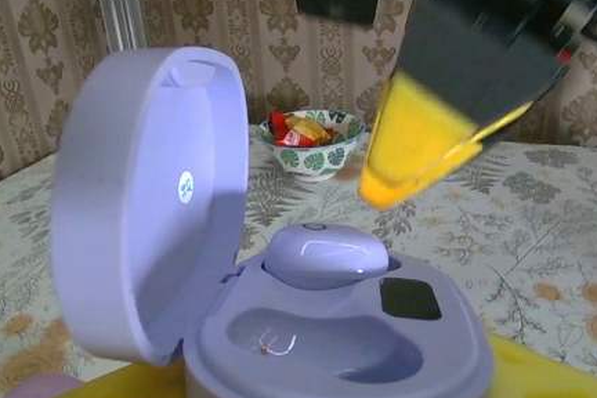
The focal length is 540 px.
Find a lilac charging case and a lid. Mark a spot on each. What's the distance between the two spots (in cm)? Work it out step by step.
Lilac charging case: at (335, 389), depth: about 5.5 cm
Lid: at (151, 170), depth: about 7.0 cm
Offset across the image: about 3.3 cm
Depth offset = 7.0 - 5.5 = 1.5 cm
Total distance = sqrt(offset across the image^2 + depth offset^2) = sqrt(3.3^2 + 1.5^2) = 3.6 cm
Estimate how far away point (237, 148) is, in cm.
9.4
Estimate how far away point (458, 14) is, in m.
0.199
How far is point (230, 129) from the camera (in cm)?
9.2
